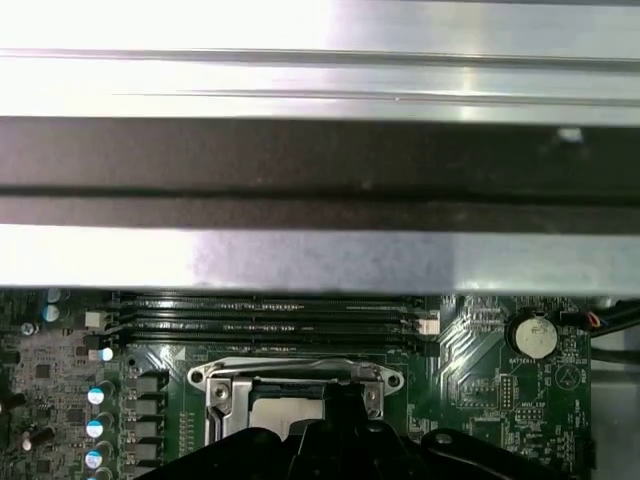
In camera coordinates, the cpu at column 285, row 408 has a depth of 18.3cm.
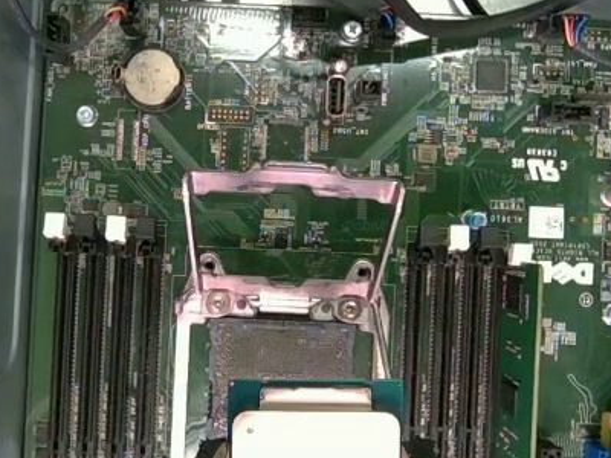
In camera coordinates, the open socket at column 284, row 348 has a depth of 21.7cm.
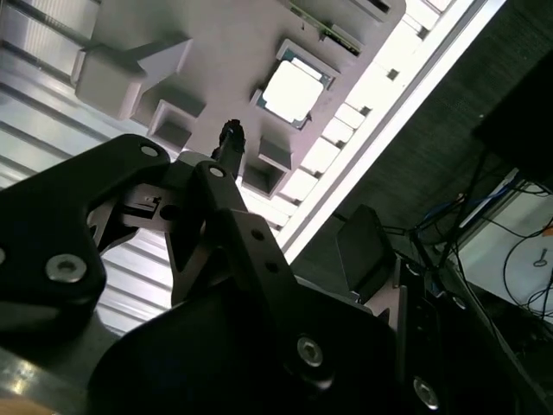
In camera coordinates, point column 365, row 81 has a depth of 31.2cm.
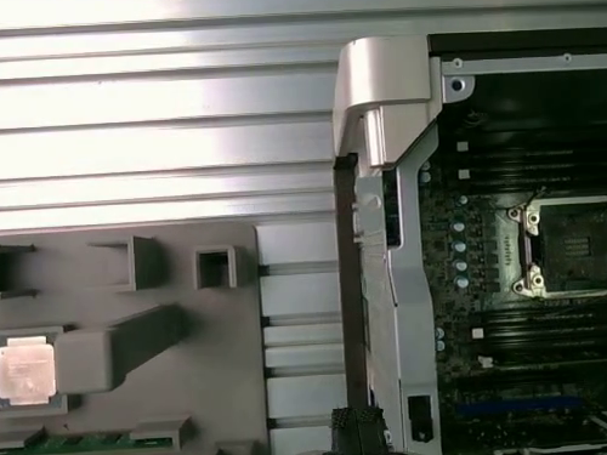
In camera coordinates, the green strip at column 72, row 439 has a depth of 35.7cm.
